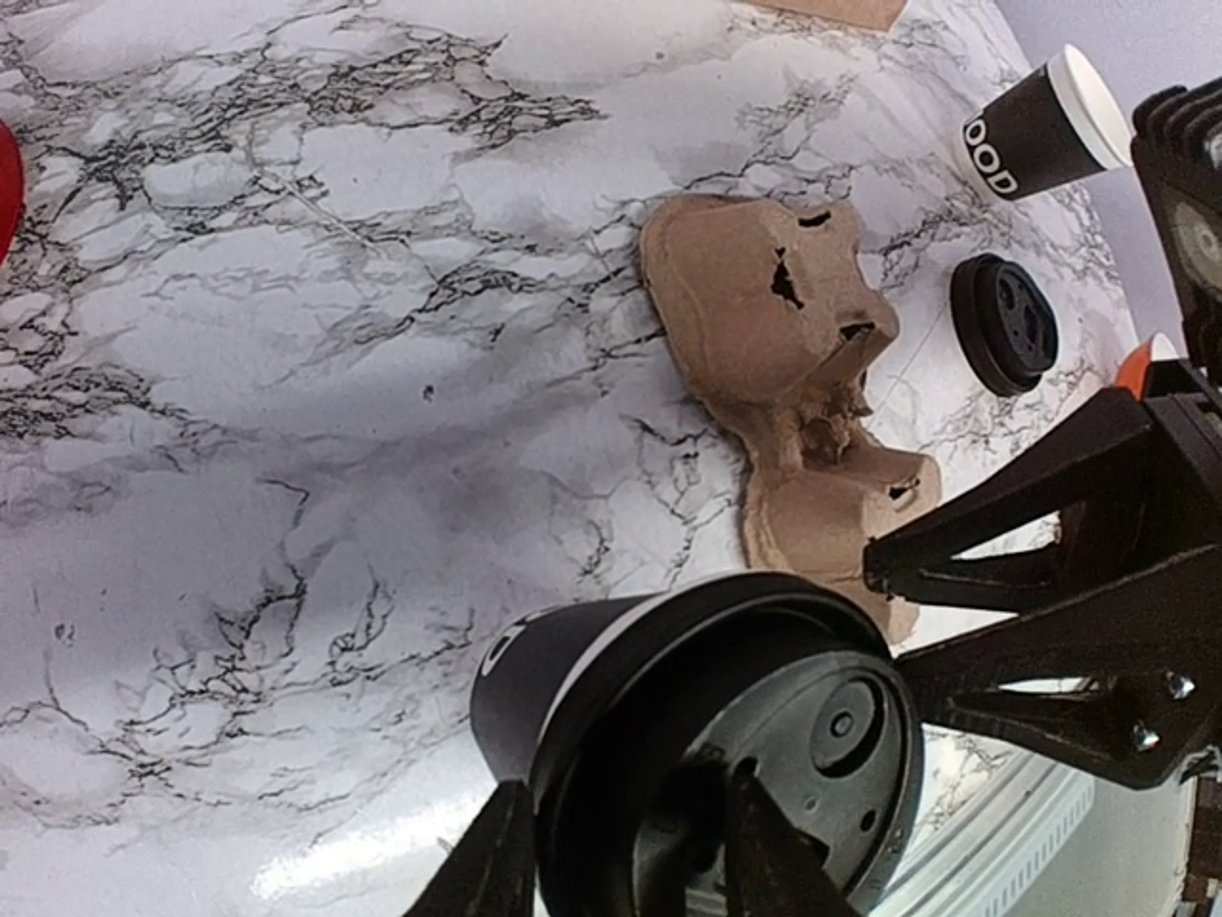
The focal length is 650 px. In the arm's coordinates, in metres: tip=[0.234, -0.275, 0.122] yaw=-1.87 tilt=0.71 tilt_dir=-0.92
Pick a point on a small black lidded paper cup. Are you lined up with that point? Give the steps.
Small black lidded paper cup: pixel (766, 698)
Spot straight below the gripper: (628, 806)
Gap right in the picture ≈ 0.018 m
Gap up in the picture ≈ 0.018 m
Picture right, in the arm's axes = (cos(yaw), sin(yaw)) = (cos(-1.87), sin(-1.87)) = (-0.295, -0.956)
Picture up, in the arm's axes = (-sin(yaw), cos(yaw)) = (0.956, -0.295)
Move = gap right × picture right + gap up × picture up = 0.018 × (-0.295, -0.956) + 0.018 × (0.956, -0.295) = (0.012, -0.023) m
New position = tip + move = (0.234, -0.275) + (0.012, -0.023) = (0.246, -0.298) m
Length of the move = √(0.012² + (-0.023)²) = 0.026 m
Lined up (within 0.02 m)? 0.026 ≥ 0.02, so no
